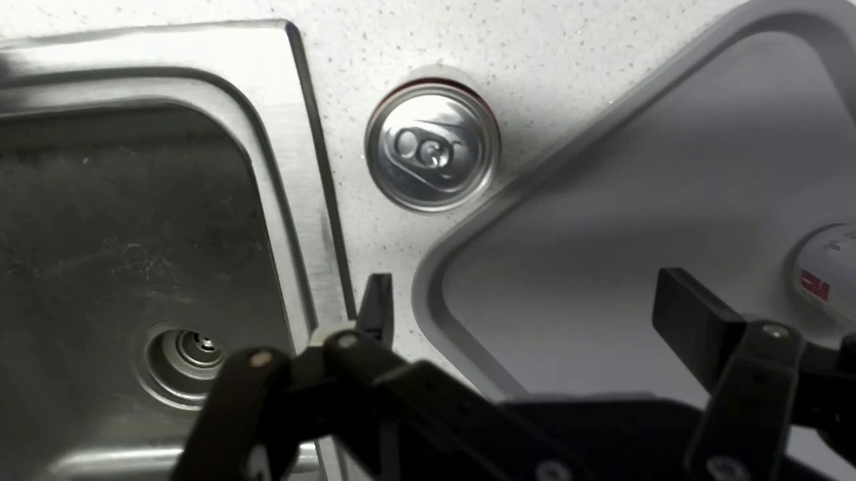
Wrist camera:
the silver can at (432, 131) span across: 6 cm
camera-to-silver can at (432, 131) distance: 19 cm
